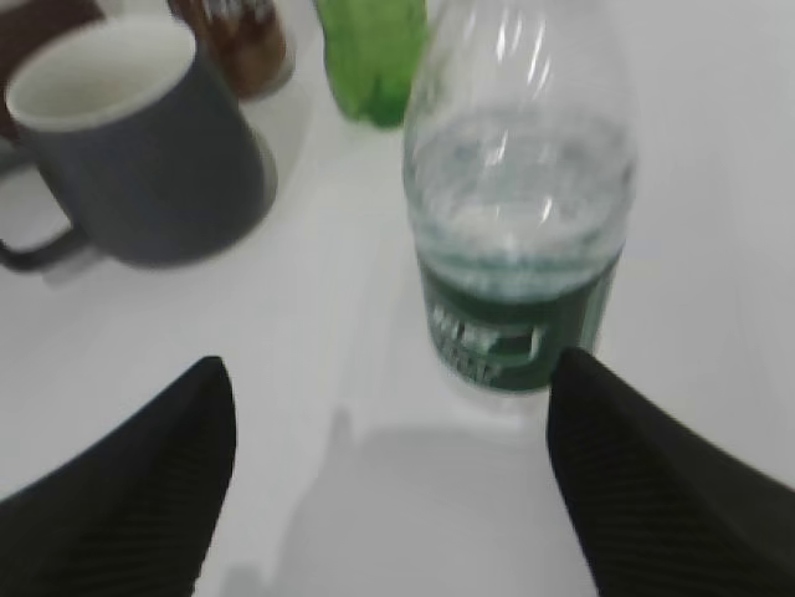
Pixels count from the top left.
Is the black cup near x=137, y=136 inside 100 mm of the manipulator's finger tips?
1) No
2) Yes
1) No

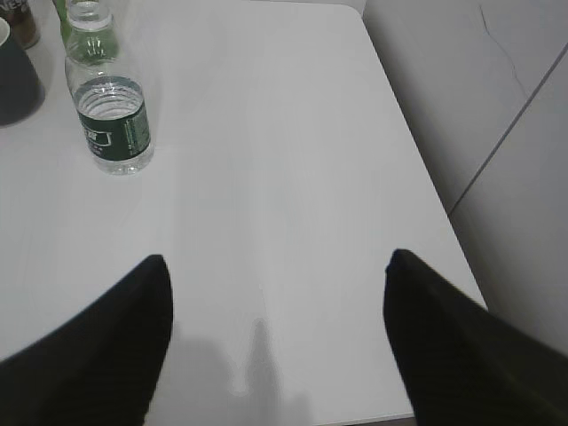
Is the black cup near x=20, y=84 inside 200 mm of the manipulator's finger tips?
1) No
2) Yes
1) No

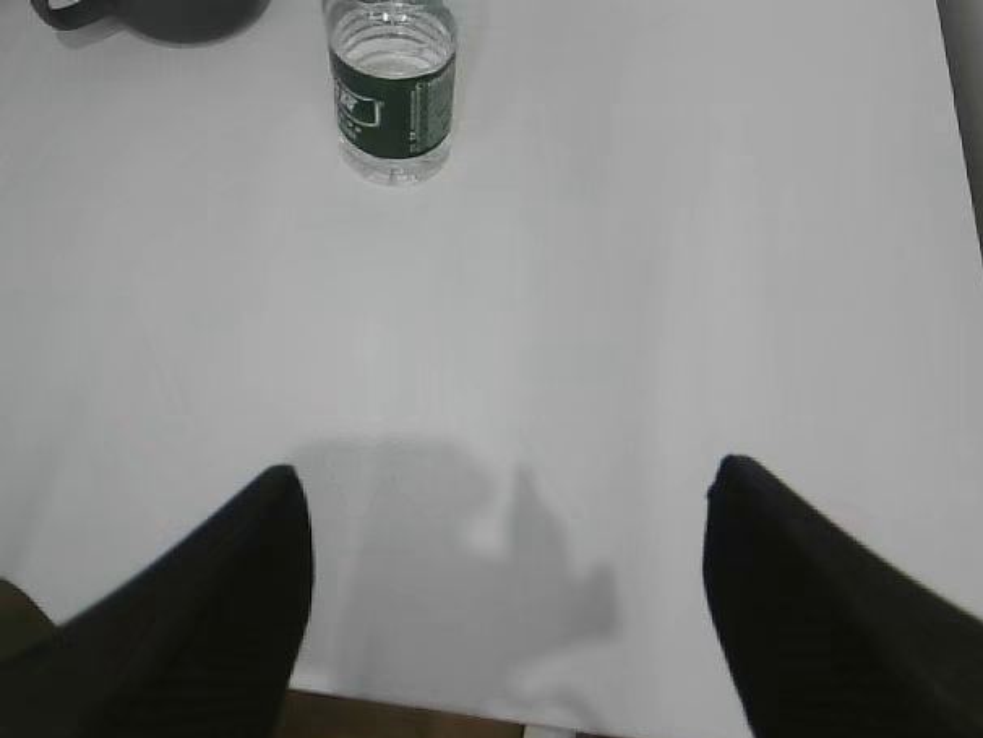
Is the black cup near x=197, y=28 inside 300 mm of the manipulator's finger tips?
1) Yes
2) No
2) No

